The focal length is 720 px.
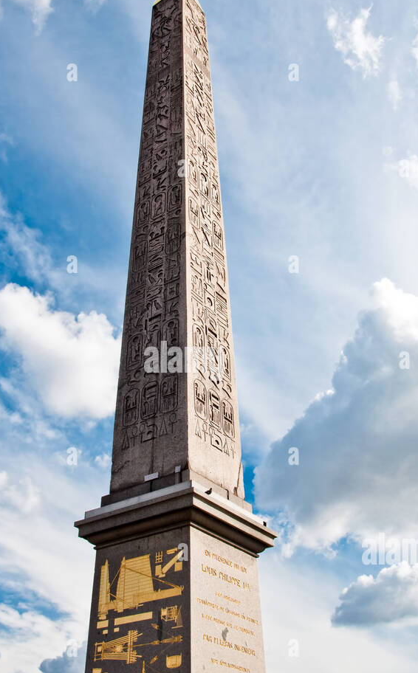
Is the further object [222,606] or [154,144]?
[154,144]

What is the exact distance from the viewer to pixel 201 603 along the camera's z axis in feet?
22.2

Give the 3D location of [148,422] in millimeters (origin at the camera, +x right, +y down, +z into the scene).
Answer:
(-739, 1045, 8689)

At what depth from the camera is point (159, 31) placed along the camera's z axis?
13869 millimetres

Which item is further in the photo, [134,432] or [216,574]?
[134,432]

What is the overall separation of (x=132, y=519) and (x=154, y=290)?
3471 mm

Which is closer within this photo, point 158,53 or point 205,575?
point 205,575

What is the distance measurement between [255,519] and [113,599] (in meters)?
1.85

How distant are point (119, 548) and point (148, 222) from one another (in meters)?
5.14

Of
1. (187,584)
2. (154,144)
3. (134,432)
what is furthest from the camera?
(154,144)

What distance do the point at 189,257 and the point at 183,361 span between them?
70.8 inches

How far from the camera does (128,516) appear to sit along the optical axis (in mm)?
7562

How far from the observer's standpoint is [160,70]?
13.0 metres

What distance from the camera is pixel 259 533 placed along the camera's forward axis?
812cm

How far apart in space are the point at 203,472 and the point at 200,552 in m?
1.12

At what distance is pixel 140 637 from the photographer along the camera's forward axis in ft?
22.3

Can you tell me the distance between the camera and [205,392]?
8.91m

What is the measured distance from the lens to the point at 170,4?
14265 millimetres

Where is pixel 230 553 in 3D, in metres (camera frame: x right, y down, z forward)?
(0.23, 2.35, 7.67)

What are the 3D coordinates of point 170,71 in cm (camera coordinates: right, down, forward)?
(-67, -452, 1276)

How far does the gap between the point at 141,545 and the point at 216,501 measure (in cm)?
92

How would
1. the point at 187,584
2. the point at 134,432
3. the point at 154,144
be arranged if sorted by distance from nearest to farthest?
1. the point at 187,584
2. the point at 134,432
3. the point at 154,144

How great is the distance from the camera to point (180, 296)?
374 inches
